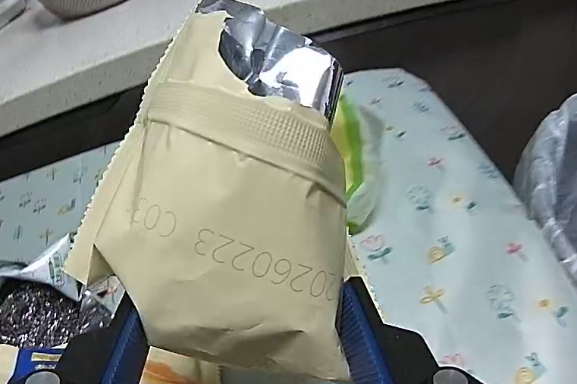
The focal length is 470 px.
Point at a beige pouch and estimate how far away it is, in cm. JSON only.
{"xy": [216, 212], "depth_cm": 9.6}
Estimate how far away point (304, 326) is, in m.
0.10
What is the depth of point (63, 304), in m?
0.28
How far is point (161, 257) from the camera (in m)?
0.10
